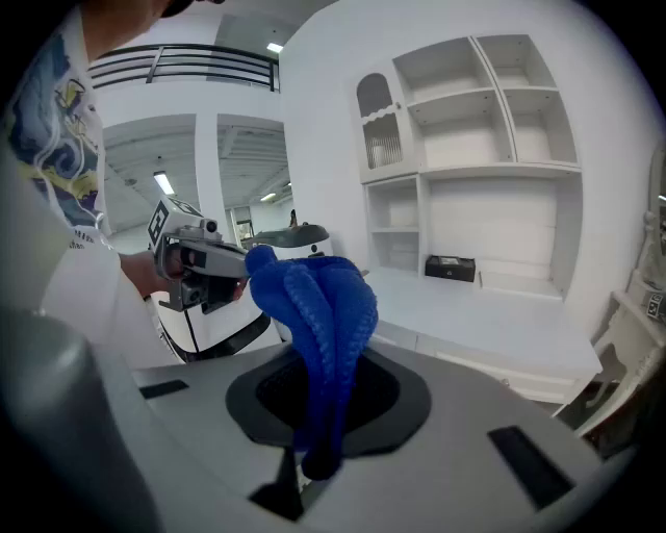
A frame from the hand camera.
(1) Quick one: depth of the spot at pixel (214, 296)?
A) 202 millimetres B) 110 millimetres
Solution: A) 202 millimetres
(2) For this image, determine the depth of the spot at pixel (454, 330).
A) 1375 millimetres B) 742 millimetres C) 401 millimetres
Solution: C) 401 millimetres
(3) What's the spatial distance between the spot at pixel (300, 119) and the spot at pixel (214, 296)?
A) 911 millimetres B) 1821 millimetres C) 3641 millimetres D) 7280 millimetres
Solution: B) 1821 millimetres
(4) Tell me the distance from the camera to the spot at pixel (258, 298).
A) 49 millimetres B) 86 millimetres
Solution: B) 86 millimetres
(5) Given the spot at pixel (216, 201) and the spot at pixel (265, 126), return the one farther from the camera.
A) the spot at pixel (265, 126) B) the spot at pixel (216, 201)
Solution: A) the spot at pixel (265, 126)
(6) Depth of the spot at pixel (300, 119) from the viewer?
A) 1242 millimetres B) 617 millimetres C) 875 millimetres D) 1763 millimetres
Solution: A) 1242 millimetres
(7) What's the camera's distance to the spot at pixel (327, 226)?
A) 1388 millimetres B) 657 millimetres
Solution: A) 1388 millimetres
